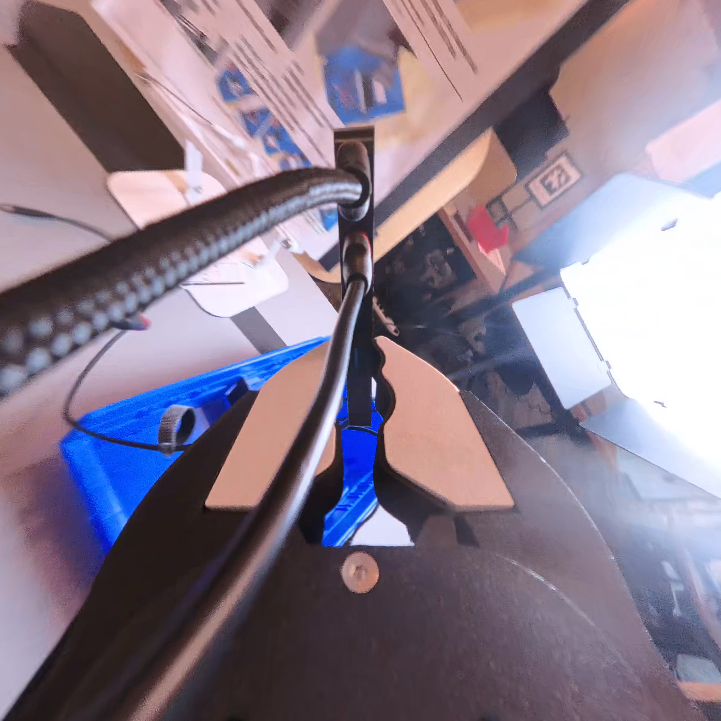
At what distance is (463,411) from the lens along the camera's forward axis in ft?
0.287

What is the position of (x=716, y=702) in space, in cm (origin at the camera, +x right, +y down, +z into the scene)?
(54.7, 52.6, 46.5)

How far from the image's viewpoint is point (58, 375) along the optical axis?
29.0cm

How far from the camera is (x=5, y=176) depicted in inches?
12.46

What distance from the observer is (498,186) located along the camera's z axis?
1334 millimetres

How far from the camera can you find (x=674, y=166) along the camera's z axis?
168.4cm

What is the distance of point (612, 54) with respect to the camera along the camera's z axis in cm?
309.5

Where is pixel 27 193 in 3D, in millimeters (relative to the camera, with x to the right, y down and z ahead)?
(-357, -179, 325)

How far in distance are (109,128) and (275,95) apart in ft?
0.974

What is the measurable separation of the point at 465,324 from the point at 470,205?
0.791 metres

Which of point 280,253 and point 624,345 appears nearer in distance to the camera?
point 624,345

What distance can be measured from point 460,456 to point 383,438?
0.064ft

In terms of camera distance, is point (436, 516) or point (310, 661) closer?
point (310, 661)

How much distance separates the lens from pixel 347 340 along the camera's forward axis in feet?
0.279

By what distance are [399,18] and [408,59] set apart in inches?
1.08

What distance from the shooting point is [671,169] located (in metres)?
1.693

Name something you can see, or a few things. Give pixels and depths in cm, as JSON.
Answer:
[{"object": "blue bin", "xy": [128, 429], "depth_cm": 28.7}, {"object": "narrow black hub", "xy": [355, 234], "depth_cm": 10.6}]

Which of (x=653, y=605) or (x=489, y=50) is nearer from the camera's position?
(x=489, y=50)
